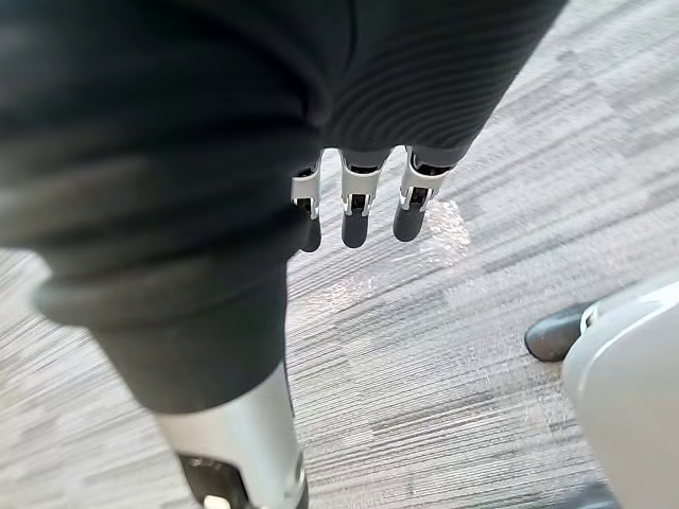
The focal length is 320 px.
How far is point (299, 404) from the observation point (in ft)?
1.98

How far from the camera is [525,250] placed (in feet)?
1.58

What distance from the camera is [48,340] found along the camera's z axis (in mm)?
943

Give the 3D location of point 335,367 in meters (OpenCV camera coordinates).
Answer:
(0.008, 0.182, 0.580)

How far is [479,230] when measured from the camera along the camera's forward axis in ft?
1.67

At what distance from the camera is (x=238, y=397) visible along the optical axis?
67mm

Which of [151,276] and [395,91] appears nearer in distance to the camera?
[151,276]

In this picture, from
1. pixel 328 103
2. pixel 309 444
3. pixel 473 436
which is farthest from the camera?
pixel 309 444

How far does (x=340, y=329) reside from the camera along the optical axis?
1.915ft

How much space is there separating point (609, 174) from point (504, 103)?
187 mm

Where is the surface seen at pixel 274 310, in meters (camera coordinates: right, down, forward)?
(-0.013, 0.010, 0.071)

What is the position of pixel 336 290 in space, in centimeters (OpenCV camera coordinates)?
(1.0, 4.3, 59.3)

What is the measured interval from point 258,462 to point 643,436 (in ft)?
0.88

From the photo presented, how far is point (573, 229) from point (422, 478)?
1.450 ft

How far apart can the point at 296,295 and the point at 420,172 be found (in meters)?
0.51

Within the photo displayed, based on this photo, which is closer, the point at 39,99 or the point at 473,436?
the point at 39,99

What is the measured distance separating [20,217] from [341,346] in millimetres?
559

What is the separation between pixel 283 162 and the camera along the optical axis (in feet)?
0.20

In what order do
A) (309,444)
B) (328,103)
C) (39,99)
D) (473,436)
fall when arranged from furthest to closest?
(309,444) → (473,436) → (328,103) → (39,99)

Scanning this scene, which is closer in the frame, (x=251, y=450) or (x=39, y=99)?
(x=39, y=99)

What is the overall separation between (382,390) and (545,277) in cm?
30.9

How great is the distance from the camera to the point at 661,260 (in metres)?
0.42

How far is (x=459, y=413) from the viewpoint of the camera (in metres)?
0.49
